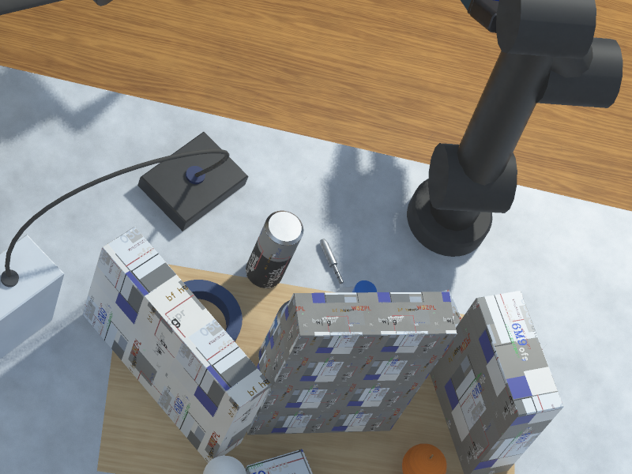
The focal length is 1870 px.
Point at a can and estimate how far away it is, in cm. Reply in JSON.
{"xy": [274, 249], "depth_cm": 249.1}
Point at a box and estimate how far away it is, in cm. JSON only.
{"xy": [174, 345], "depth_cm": 233.2}
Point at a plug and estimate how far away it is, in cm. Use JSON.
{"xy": [330, 258], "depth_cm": 262.5}
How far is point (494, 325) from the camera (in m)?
2.392
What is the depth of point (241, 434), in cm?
242.5
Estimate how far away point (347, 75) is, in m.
3.774
